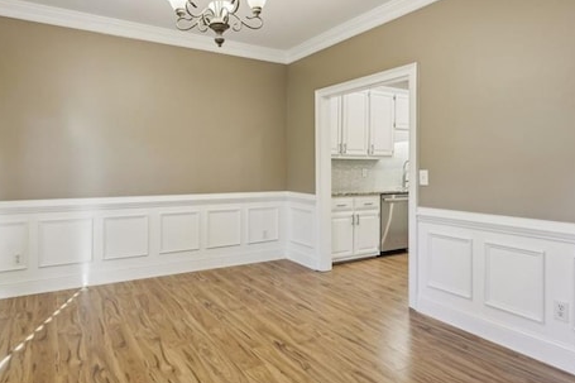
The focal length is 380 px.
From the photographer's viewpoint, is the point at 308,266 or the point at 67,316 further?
the point at 308,266

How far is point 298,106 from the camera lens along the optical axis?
4.96 metres

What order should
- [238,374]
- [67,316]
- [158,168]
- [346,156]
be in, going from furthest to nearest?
[346,156], [158,168], [67,316], [238,374]

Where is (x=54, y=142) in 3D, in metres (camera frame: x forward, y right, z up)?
(3.71, -2.33, 0.50)

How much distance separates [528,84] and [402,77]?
1.10m

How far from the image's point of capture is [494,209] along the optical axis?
290 cm

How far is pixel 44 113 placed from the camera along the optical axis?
12.0ft

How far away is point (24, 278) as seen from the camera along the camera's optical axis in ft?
12.0

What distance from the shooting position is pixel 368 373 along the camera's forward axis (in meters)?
2.47

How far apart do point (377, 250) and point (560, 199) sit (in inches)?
120

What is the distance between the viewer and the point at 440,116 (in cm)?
323

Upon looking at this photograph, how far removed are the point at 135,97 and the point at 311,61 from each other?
84.3 inches

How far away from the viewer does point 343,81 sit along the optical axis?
4181mm

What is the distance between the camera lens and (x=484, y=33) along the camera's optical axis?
287 cm

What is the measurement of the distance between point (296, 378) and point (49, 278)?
2789 mm

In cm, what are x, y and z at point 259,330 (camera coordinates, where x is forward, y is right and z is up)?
(304, -22, -106)

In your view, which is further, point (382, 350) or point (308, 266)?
point (308, 266)

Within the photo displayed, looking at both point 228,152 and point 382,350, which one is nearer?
point 382,350

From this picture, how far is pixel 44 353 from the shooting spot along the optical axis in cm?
259

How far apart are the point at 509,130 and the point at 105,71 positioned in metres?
3.79

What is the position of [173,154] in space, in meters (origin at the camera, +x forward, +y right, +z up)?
(4.40, -1.33, 0.43)

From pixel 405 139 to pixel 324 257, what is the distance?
2529 millimetres

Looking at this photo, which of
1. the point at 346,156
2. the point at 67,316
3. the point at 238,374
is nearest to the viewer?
the point at 238,374
